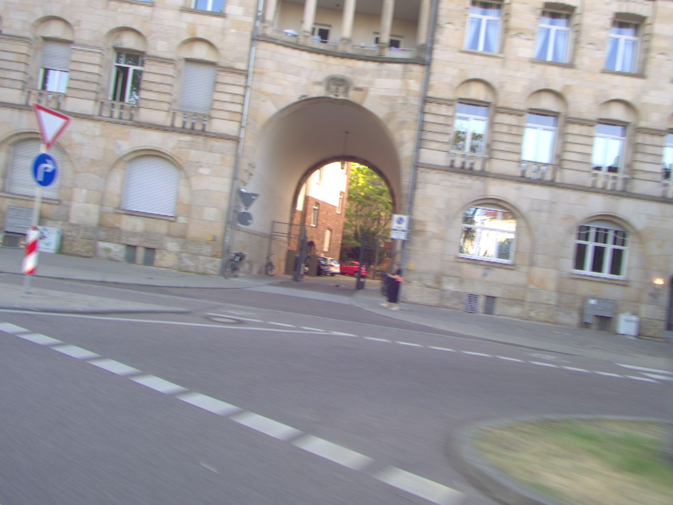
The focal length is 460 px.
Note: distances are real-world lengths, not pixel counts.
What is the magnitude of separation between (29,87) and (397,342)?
19288mm

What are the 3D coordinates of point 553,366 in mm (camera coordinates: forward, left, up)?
(8839, -4380, -2209)

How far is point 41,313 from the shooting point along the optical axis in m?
7.19

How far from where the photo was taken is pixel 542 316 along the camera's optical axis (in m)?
17.8

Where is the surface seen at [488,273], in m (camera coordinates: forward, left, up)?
(18.30, -6.25, -0.85)

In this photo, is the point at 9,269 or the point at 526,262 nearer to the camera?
the point at 9,269

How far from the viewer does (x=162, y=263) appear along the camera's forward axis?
19.4 metres

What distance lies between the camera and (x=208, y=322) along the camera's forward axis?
8377mm

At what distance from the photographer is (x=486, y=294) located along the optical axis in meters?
18.2

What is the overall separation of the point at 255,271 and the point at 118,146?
8062mm

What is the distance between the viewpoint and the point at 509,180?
18.2 meters

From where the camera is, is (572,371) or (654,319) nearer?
(572,371)

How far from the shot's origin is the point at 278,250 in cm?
2861

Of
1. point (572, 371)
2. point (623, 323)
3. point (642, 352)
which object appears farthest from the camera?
point (623, 323)

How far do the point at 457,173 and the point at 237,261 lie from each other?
32.5ft

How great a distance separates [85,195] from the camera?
64.1 feet

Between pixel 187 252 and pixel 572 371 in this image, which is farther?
pixel 187 252

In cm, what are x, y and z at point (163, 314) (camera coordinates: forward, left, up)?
(841, 304, -106)

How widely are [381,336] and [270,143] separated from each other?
1460cm

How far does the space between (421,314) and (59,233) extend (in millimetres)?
14832

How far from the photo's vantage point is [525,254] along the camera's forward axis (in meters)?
18.2

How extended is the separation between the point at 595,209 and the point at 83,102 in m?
21.2

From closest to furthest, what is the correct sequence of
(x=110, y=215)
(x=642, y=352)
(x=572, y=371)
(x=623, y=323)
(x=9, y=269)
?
(x=572, y=371)
(x=9, y=269)
(x=642, y=352)
(x=623, y=323)
(x=110, y=215)
